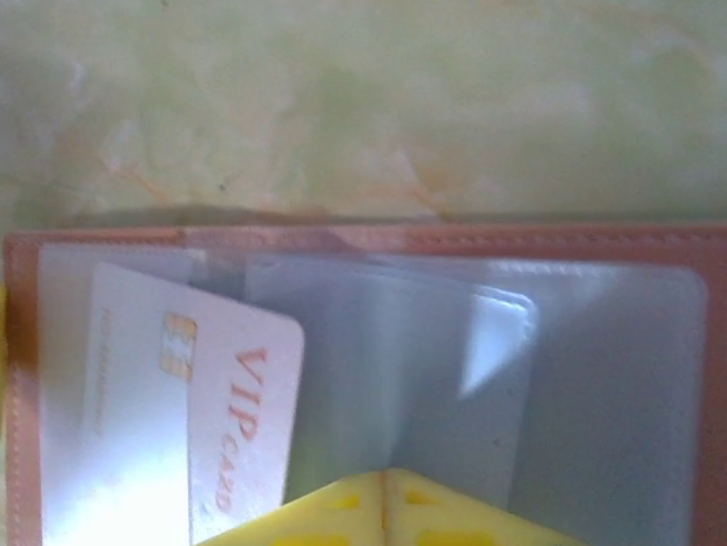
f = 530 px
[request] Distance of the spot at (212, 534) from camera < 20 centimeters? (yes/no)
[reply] Yes
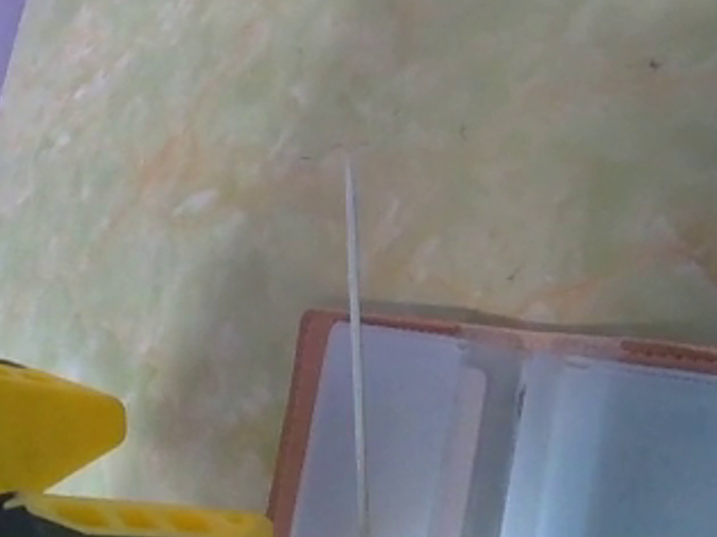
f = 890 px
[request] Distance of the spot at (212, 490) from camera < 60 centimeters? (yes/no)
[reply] Yes
